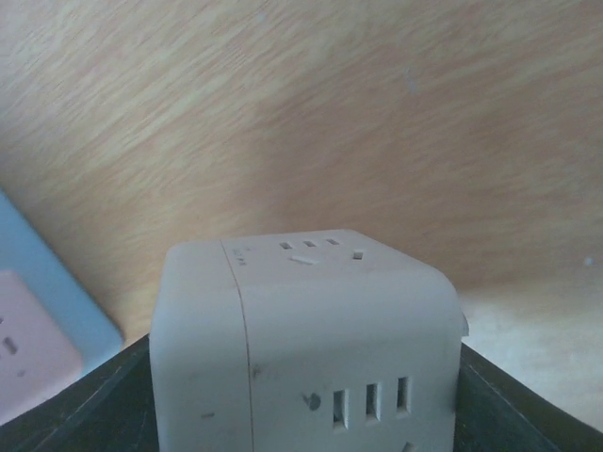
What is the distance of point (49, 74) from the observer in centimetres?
16.9

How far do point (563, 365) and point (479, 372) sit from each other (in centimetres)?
5.4

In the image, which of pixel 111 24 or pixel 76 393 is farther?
pixel 111 24

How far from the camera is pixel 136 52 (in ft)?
0.477

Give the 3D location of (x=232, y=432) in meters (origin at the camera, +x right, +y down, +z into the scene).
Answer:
(-0.012, 0.037, 0.065)

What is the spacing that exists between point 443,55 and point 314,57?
39mm

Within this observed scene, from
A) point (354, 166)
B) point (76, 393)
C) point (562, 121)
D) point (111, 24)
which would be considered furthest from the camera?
point (111, 24)

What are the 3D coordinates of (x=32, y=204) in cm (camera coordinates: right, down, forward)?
(-14.3, -1.0, 19.7)

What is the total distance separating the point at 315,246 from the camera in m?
0.101

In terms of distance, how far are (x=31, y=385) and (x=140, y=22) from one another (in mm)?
149

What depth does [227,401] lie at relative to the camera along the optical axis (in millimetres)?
64

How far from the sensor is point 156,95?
0.146 metres

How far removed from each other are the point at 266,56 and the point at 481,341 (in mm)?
115

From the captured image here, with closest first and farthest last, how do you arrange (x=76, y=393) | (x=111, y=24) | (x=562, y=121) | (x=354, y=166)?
(x=76, y=393)
(x=562, y=121)
(x=354, y=166)
(x=111, y=24)

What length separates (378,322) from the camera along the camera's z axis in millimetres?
68

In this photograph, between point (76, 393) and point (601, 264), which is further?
point (601, 264)

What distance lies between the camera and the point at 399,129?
0.110 meters

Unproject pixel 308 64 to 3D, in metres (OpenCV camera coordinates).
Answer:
(0.003, -0.051, 0.118)

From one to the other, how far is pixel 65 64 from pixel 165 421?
0.167m

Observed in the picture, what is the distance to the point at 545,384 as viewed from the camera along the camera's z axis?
0.355ft

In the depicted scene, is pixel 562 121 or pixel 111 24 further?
pixel 111 24

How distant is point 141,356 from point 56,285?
140 mm

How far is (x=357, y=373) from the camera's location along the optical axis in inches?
2.65
